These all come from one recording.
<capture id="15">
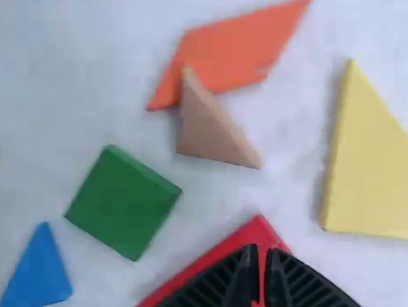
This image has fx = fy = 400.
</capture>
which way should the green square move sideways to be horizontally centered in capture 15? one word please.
right
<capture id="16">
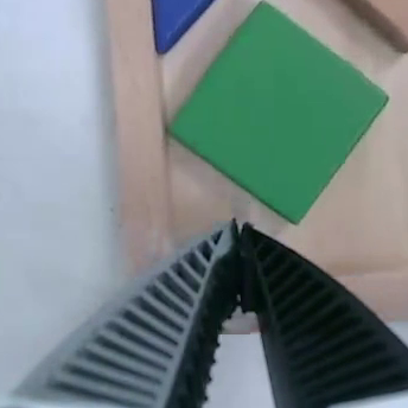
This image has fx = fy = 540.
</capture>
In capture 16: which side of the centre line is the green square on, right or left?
right
